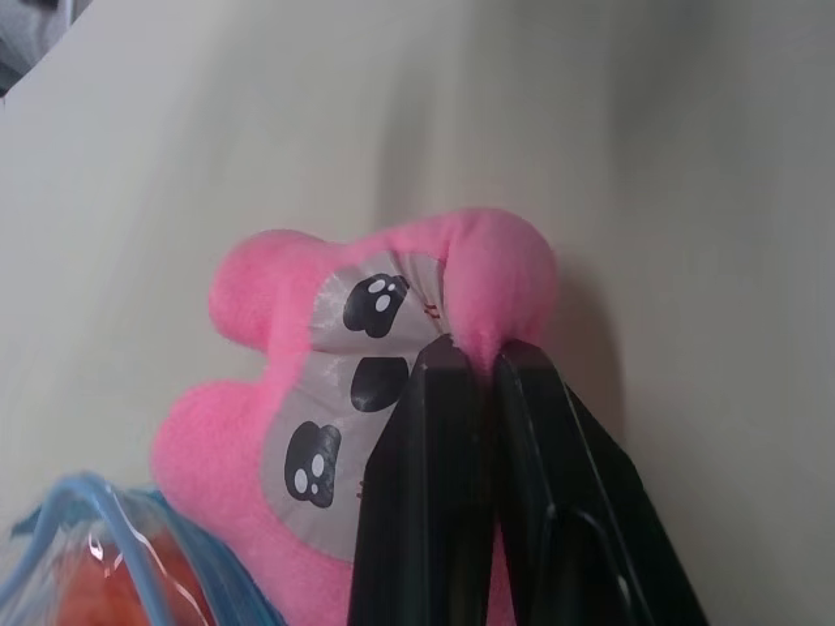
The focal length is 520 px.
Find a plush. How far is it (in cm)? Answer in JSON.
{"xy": [258, 459], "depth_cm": 11.0}
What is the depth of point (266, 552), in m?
0.11
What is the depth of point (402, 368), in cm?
9.7
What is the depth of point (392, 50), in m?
0.23
